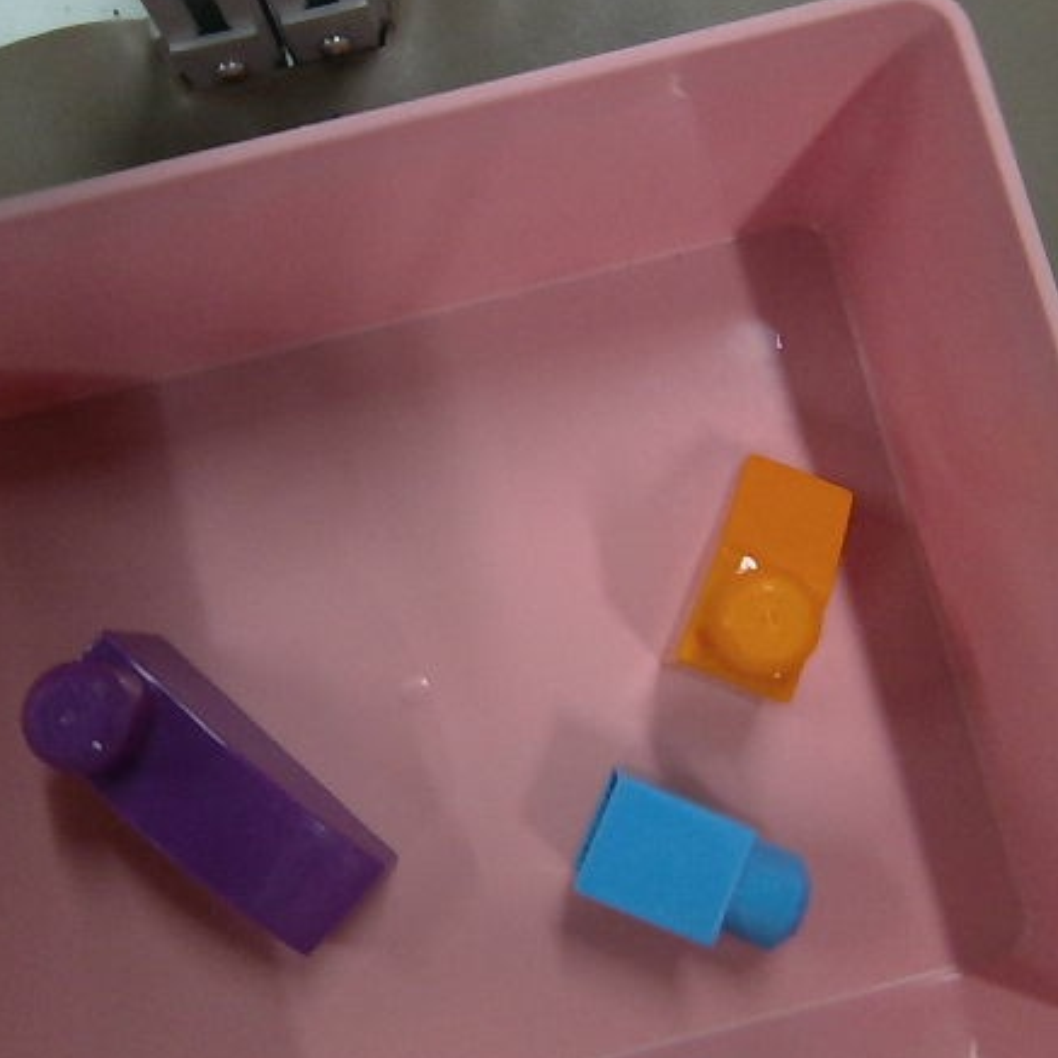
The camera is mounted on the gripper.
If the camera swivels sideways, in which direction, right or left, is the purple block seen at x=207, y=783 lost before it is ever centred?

right

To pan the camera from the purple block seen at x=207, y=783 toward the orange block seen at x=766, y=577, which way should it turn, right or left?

right

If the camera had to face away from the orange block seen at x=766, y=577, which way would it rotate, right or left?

left

